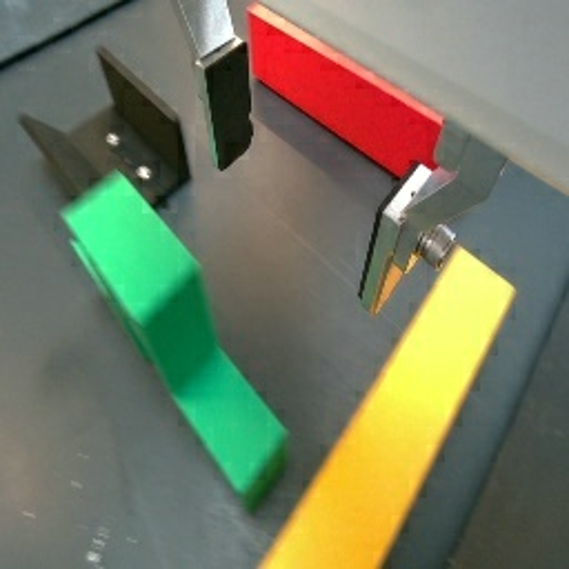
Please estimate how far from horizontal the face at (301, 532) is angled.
0 deg
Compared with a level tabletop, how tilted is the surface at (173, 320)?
90 deg
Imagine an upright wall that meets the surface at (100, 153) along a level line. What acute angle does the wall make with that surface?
90 deg
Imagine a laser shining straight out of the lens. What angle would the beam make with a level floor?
55 deg
